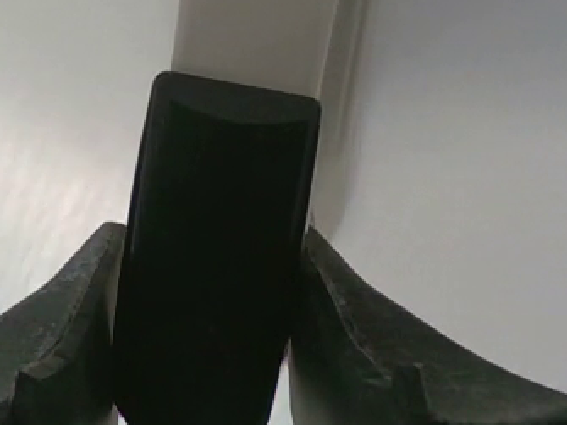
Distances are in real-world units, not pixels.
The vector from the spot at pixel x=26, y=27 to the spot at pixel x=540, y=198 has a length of 5.1 inches.
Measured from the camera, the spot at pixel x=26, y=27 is 6.4 inches away.
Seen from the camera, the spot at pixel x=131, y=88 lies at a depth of 6.7 inches.
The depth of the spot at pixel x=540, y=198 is 7.1 inches.
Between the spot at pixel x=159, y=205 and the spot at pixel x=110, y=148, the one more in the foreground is the spot at pixel x=159, y=205.
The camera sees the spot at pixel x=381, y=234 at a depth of 7.4 inches.
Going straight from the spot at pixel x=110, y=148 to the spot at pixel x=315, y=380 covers 3.8 inches.
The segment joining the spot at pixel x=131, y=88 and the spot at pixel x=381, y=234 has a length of 2.8 inches.
